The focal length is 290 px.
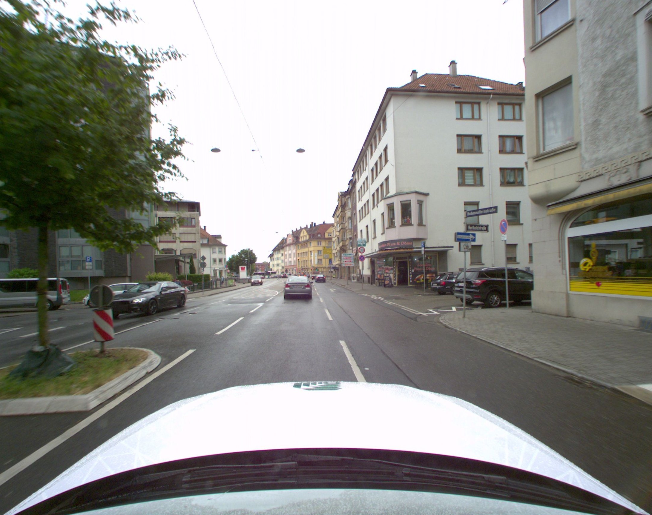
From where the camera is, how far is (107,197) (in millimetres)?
4165

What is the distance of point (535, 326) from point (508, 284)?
5433 millimetres

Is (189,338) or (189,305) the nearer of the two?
(189,338)

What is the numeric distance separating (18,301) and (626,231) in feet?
92.2

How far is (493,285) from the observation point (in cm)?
1215

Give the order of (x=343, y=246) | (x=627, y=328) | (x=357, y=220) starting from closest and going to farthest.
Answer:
(x=627, y=328)
(x=357, y=220)
(x=343, y=246)

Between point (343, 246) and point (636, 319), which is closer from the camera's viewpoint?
point (636, 319)

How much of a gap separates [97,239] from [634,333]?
10634 mm

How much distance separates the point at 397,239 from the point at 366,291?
15.5ft

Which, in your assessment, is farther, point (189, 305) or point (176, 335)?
point (189, 305)

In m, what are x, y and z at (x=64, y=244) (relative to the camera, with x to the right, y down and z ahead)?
(-21.46, -1.08, 22.84)

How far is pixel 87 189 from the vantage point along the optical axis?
12.7 feet

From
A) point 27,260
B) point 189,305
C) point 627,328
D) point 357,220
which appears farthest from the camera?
point 357,220

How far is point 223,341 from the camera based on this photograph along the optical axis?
20.9 ft

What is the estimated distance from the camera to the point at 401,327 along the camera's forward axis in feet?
26.2

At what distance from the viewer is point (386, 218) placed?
24.8m

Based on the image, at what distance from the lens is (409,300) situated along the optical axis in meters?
15.7

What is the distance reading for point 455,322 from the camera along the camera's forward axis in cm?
871

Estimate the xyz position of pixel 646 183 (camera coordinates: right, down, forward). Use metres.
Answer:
(6.56, -1.49, 6.34)

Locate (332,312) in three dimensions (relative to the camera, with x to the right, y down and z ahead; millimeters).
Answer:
(227, 2111, 11142)

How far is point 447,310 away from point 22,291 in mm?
22430

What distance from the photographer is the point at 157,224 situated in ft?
15.6

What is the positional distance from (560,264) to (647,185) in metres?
2.97
